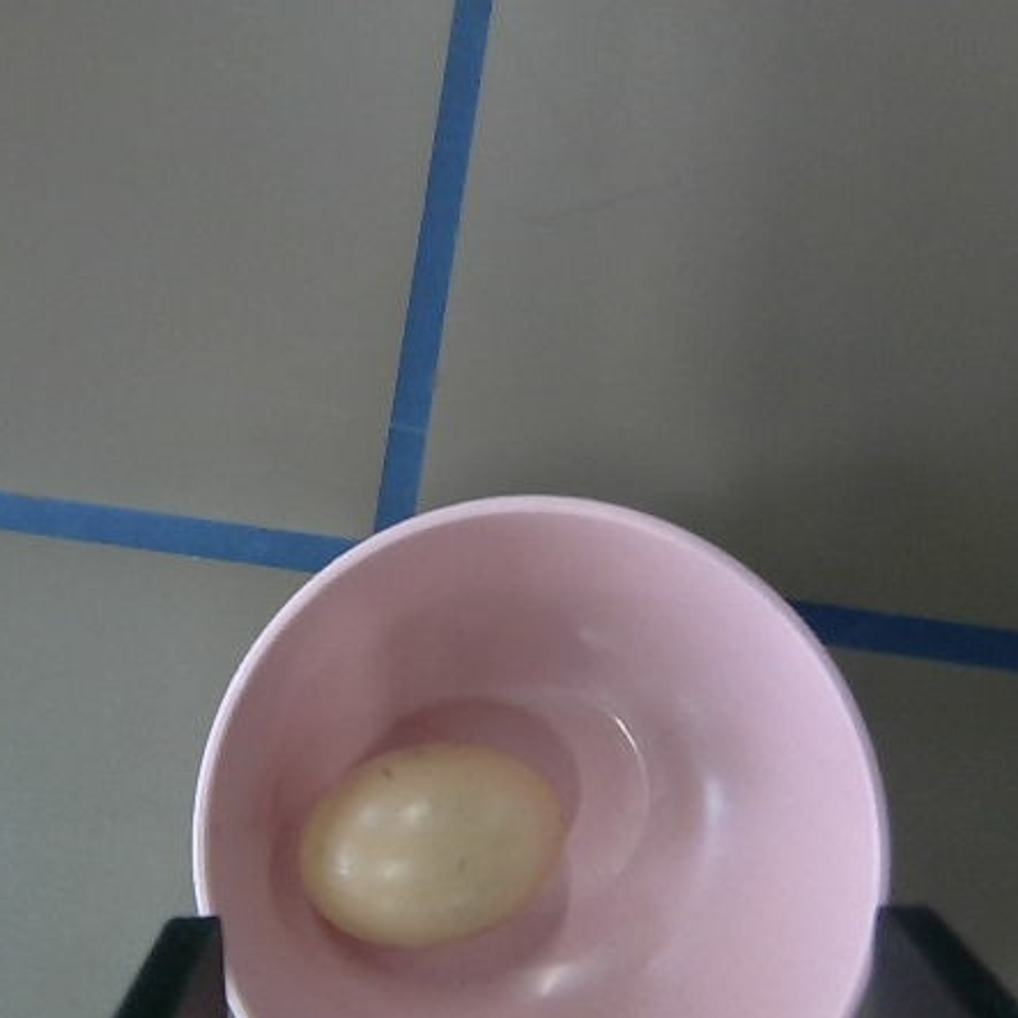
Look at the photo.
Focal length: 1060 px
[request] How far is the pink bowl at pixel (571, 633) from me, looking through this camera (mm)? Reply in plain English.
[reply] 252 millimeters from the camera.
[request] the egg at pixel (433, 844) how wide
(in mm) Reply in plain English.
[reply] Maybe 43 millimeters.
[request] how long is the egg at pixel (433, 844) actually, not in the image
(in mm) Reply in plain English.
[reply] 60 millimeters or so.
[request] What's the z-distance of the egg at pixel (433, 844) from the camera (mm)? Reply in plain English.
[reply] About 231 millimeters.
